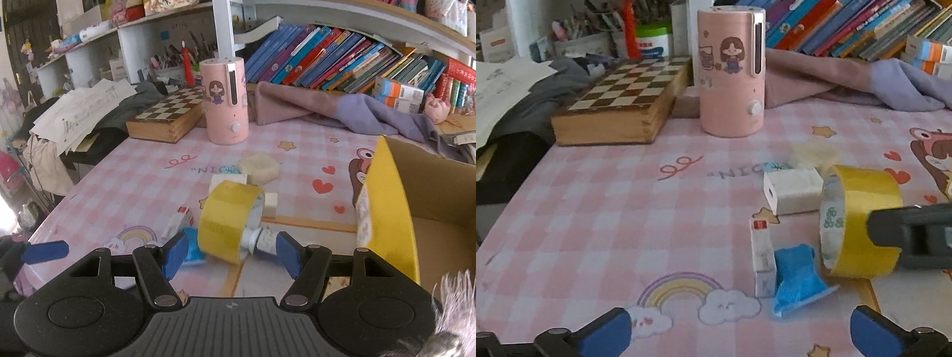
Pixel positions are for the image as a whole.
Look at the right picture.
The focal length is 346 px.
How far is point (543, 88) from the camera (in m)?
0.427
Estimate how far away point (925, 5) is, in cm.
54.7
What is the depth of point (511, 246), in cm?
28.7
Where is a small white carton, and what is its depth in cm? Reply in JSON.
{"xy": [764, 261], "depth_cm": 24.1}
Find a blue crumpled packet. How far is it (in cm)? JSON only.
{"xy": [798, 279], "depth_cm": 24.4}
